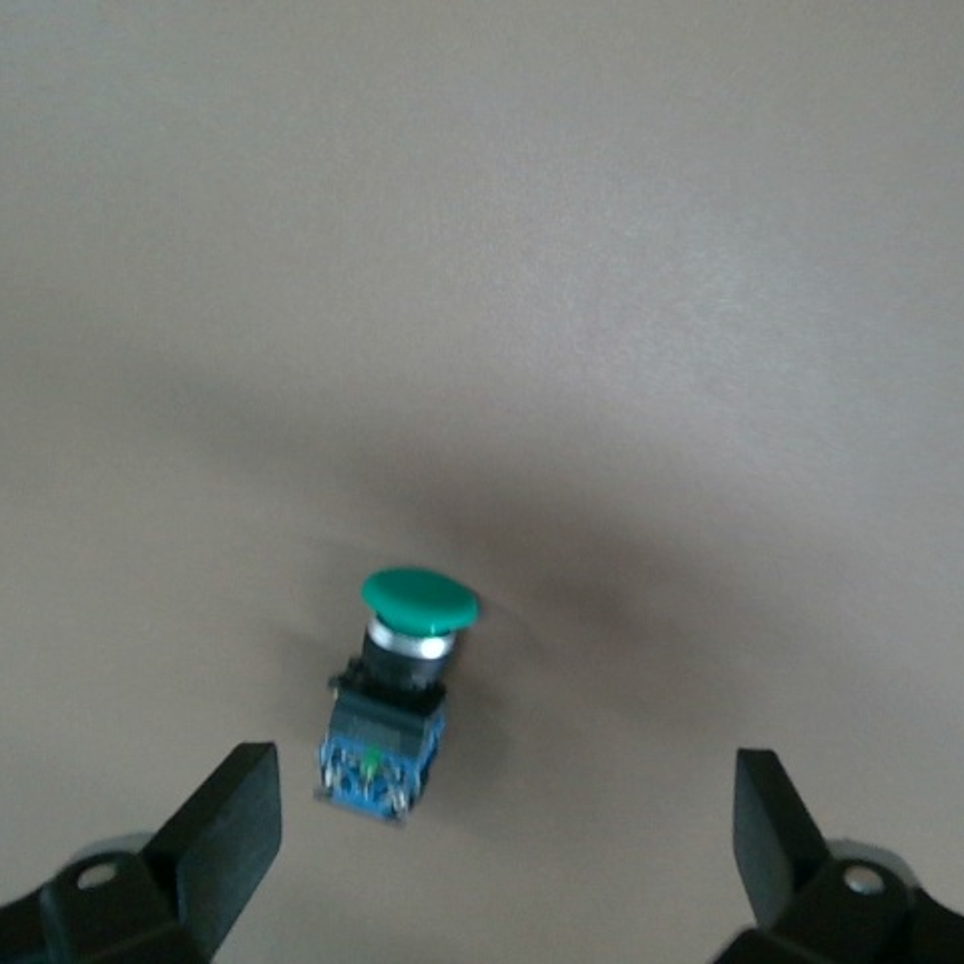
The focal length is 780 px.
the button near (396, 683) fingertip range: 4 in.
